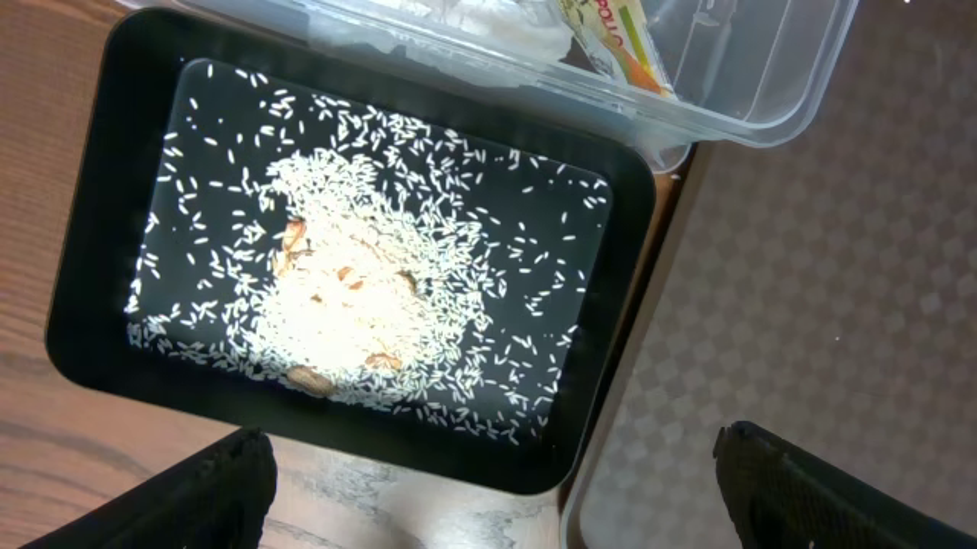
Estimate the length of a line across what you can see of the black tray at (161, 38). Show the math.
Real span ~ 19.6 cm
Opposite edges: (305, 439), (395, 78)
Span in pixels = sqrt((395 - 305)**2 + (439 - 78)**2) = 372 px
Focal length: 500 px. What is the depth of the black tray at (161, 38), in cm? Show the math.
Depth = focal length * real span / span in pixels = 500 * 19.6 / 372 = 26.3 cm
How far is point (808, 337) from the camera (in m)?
0.298
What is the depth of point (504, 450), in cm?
29.2
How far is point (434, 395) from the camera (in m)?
0.292
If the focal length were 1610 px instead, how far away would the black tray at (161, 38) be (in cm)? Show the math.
Depth = focal length * real span / span in pixels = 1610 * 19.6 / 372 = 84.8 cm
